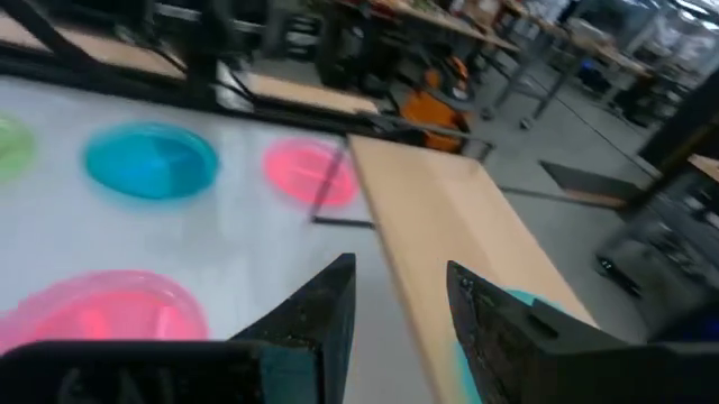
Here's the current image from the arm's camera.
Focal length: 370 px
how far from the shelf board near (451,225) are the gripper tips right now 26.8 cm.
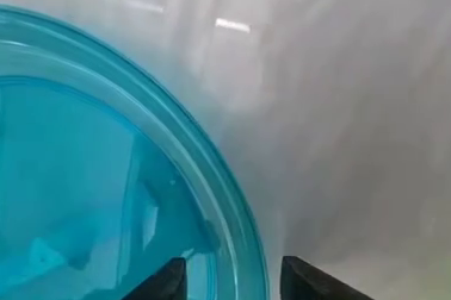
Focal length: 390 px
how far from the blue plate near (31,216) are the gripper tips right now 7.3 cm.
